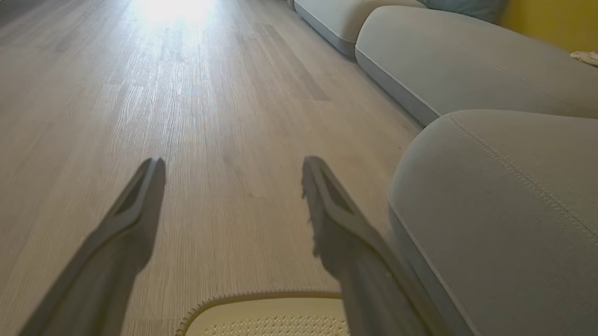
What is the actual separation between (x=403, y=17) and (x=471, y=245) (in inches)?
45.84

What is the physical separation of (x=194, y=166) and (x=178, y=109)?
1.031 ft

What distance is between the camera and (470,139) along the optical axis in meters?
0.62

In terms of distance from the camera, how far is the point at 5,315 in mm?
509

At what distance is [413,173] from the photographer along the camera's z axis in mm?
715

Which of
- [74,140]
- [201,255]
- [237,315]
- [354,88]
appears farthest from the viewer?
[354,88]

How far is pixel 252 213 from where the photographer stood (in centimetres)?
82.3

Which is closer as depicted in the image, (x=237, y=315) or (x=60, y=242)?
(x=237, y=315)

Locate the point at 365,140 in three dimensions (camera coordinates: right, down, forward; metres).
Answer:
(0.221, -0.095, 1.232)

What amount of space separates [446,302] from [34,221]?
0.78m

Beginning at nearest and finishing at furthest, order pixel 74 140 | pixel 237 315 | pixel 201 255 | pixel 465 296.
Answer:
pixel 237 315, pixel 465 296, pixel 201 255, pixel 74 140

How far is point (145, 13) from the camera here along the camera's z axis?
6.381 ft

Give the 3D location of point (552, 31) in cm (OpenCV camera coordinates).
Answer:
(95.8, -52.0, 140.1)

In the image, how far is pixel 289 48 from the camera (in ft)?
6.20

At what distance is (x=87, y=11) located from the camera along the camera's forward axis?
1.78 m

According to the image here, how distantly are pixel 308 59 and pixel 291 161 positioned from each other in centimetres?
95.4

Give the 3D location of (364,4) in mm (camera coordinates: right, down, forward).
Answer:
(330, -824, 1746)

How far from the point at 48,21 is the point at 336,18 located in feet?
5.06

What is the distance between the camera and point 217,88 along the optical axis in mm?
1318

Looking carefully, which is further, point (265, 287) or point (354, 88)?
point (354, 88)

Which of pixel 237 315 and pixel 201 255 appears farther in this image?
pixel 201 255

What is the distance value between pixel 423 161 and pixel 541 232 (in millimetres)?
229

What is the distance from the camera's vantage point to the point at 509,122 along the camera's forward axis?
0.64m
